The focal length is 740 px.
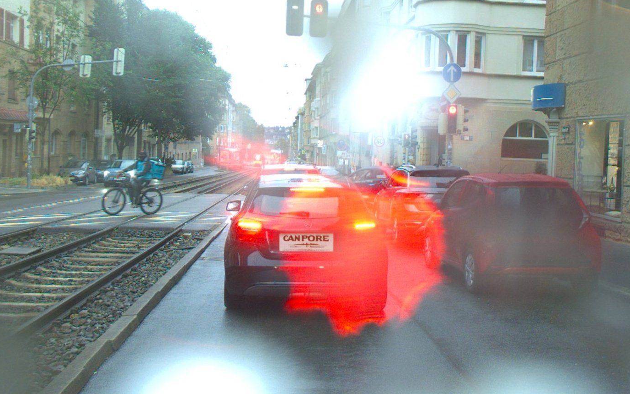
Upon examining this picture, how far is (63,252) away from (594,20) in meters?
12.3

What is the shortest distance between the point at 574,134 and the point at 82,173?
32.8 m

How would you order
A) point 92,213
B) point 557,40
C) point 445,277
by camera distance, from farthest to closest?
point 92,213 > point 557,40 > point 445,277

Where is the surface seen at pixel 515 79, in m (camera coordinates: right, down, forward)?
(9.36, -5.22, 34.50)

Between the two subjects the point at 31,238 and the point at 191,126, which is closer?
the point at 31,238

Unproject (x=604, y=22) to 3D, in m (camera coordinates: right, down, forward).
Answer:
(6.53, -3.76, 16.65)

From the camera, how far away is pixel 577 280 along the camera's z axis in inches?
357

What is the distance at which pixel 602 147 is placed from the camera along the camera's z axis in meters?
17.4

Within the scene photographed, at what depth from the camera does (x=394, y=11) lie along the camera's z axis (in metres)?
46.7

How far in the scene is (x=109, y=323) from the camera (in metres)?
7.15

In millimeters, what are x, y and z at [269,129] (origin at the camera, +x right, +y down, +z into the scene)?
(-472, -669, 7625)

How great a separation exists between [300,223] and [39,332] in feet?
8.82

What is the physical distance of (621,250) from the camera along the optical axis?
13.4m

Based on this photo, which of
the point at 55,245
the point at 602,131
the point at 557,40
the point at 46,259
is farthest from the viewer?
the point at 557,40

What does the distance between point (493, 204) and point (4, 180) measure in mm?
32612

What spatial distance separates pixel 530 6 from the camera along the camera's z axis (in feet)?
112

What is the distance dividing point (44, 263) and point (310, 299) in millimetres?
5681

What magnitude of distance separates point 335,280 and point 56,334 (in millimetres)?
2738

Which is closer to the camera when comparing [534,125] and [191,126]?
[534,125]

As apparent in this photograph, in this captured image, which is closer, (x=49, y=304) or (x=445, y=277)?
(x=49, y=304)

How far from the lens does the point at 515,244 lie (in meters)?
9.10

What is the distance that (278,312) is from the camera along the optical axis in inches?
299

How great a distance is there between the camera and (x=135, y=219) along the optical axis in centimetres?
1897
